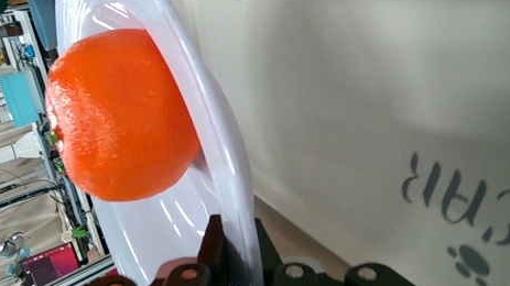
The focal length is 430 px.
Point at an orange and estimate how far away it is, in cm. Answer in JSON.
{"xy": [120, 121], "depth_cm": 15.3}
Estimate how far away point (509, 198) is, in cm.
16.4
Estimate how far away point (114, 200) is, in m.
0.171
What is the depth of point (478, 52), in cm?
15.7
